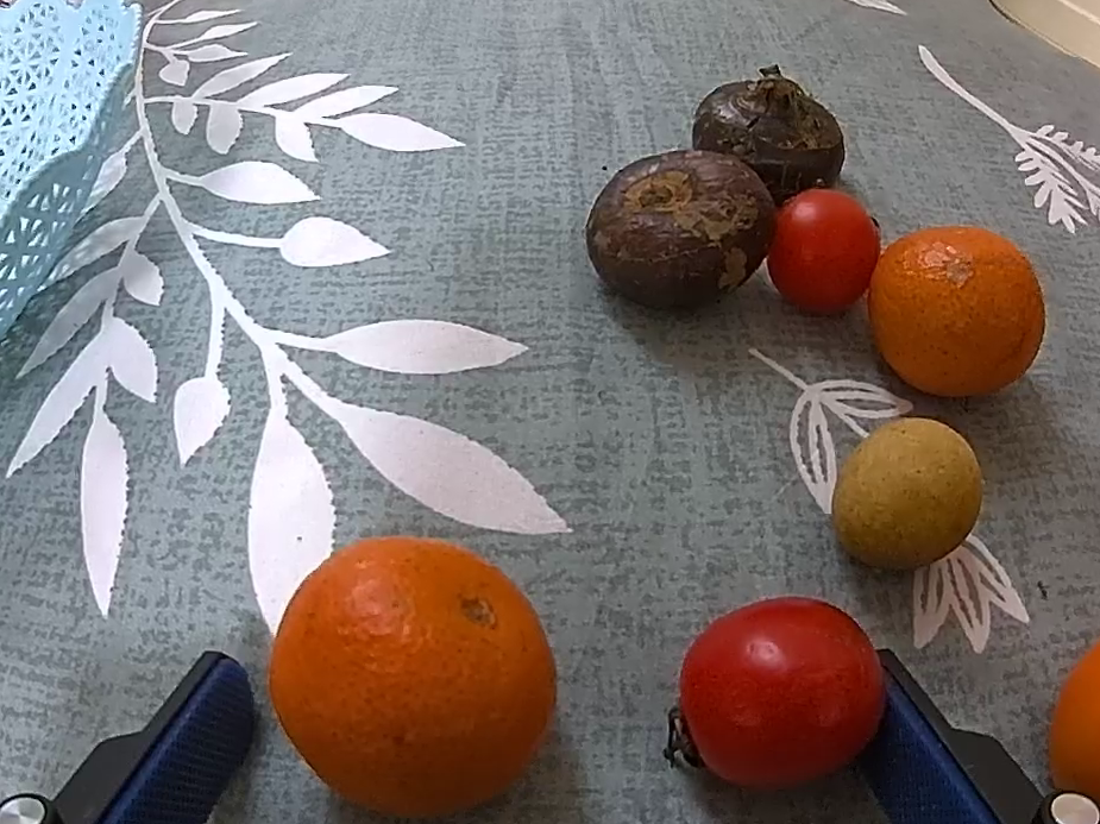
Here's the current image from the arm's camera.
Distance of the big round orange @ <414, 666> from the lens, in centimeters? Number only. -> 8.4
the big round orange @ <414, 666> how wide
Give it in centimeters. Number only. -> 3.7
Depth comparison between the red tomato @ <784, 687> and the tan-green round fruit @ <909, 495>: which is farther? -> tan-green round fruit
